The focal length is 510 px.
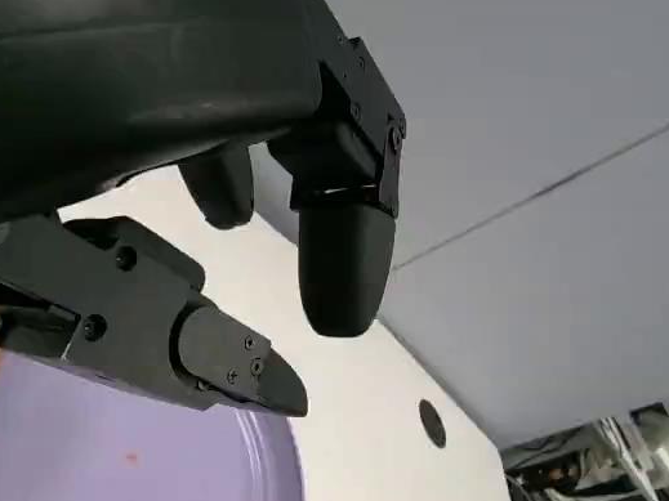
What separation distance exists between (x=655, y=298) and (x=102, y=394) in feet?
1.735

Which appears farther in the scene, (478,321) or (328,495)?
(478,321)

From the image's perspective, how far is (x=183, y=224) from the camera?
15.93 inches

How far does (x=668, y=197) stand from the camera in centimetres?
47.0

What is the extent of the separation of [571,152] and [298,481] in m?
0.361

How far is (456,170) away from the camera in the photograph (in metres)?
0.479

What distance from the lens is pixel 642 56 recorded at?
16.08 inches

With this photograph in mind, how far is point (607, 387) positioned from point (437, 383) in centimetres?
19.8

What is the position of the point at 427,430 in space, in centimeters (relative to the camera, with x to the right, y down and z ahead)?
(10.0, 19.6, 55.1)

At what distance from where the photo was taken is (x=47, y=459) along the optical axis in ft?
0.742

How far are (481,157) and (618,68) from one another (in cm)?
12.9

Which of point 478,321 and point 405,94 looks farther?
point 478,321

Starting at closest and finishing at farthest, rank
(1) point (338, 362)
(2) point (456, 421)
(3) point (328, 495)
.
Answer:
(3) point (328, 495) < (1) point (338, 362) < (2) point (456, 421)

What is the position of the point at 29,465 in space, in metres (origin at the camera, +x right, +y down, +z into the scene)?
(-0.133, 0.094, 0.219)

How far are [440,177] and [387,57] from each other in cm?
12.3

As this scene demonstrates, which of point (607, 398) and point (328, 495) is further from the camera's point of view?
point (607, 398)

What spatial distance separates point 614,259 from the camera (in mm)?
511

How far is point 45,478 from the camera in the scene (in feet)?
0.727

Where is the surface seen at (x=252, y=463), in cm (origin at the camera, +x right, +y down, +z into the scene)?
(-5.2, 13.4, 32.0)

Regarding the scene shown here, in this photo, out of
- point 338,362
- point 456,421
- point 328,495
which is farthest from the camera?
point 456,421

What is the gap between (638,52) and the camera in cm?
40.7

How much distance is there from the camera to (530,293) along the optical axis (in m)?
0.544

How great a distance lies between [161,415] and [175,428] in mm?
11
